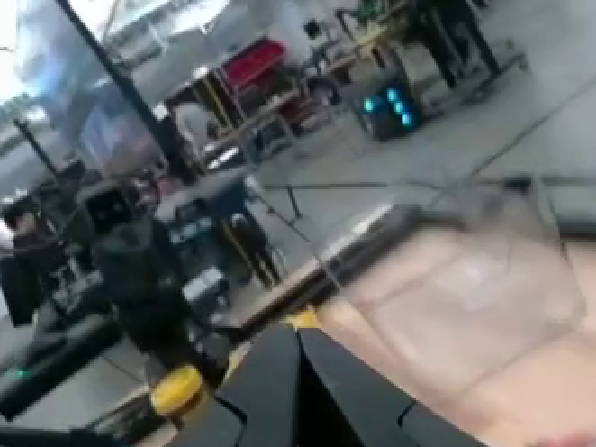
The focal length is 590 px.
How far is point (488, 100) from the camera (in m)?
3.81
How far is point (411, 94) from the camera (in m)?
4.06
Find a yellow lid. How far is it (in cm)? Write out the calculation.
Location: (177, 390)
Edges: (153, 404), (198, 374)
Apparent size = √((198 - 153)² + (404 - 374)²) = 54 px
Actual size ≈ 4.7 cm
Distance = focal length · actual size / apparent size = 590 · 4.7 / 54 = 51.4 cm
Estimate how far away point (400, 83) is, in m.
4.05
